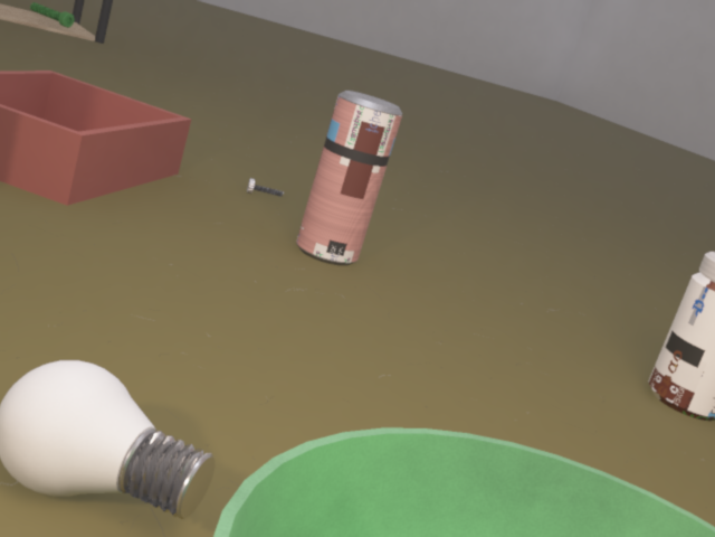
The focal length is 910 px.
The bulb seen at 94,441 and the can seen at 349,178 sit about 16.4 inches from each other.
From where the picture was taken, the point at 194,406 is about 17.5 inches away.
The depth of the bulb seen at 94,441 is 12.8 inches.
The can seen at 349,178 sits 28.0 inches from the camera.
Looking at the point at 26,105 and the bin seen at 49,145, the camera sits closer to the bin seen at 49,145.
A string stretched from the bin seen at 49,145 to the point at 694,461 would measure 19.6 inches.
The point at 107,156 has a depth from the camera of 28.2 inches.
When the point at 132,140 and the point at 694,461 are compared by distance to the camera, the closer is the point at 694,461.
